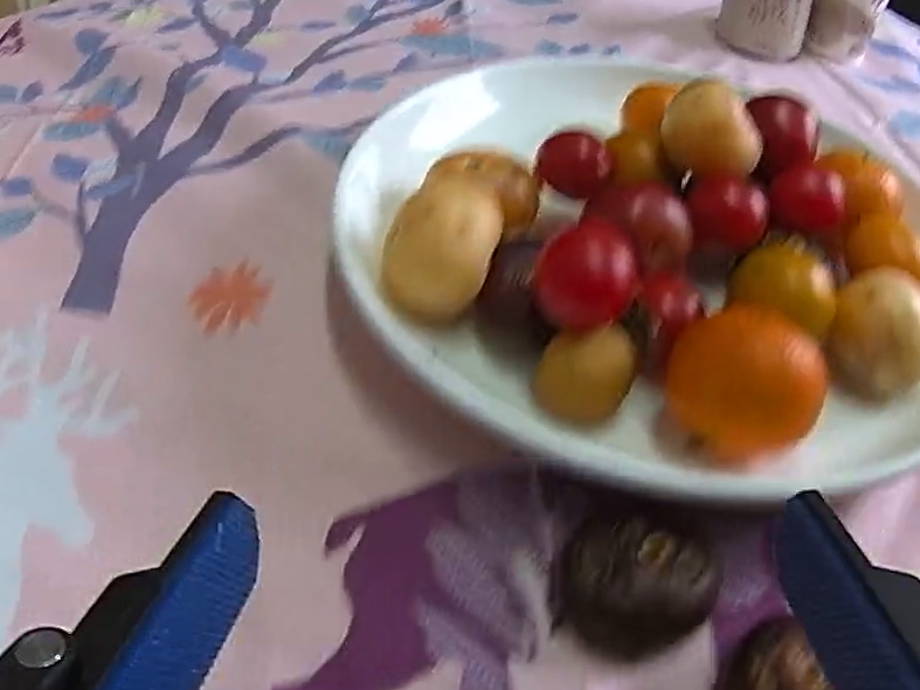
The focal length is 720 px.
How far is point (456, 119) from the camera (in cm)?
30.8
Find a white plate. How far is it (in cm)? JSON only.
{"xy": [509, 108], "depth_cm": 32.6}
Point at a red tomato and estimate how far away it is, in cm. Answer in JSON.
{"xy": [586, 276], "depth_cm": 19.6}
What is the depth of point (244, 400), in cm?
21.9
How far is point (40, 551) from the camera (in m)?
0.167
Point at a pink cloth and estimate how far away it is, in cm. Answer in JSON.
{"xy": [60, 308], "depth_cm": 24.2}
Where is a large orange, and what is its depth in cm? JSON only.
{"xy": [748, 381], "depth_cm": 18.3}
